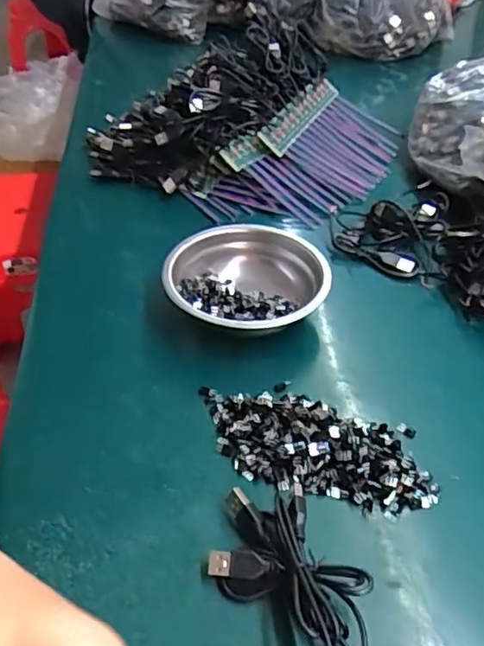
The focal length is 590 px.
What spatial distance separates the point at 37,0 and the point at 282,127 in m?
2.364

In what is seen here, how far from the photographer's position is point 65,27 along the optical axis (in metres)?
2.457

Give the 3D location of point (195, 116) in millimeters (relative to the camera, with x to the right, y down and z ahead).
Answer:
(-49, -218, 623)

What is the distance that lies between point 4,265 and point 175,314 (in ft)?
2.113

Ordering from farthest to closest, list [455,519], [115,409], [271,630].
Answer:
[115,409], [455,519], [271,630]

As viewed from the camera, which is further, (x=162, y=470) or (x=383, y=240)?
(x=383, y=240)

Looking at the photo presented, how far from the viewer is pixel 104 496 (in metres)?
0.358

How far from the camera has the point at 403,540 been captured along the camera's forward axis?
33.9 centimetres

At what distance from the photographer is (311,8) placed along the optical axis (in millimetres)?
990

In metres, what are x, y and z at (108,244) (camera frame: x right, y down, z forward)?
(-0.126, -0.074, 0.554)

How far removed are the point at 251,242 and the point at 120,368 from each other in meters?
0.163

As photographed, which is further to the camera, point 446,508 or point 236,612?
point 446,508

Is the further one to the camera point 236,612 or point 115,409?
point 115,409

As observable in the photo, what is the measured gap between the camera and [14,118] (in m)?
1.537

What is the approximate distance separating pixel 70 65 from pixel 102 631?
6.301 feet

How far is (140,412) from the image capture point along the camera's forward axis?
1.324ft

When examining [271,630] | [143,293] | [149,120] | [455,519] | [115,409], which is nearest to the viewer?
[271,630]

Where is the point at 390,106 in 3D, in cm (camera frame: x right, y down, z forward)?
(24.6, -36.0, 98.8)

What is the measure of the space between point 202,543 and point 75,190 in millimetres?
428

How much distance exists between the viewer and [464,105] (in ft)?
1.963

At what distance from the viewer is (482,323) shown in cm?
48.5

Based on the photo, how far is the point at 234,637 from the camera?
29.8 cm

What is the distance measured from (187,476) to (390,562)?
12.8cm
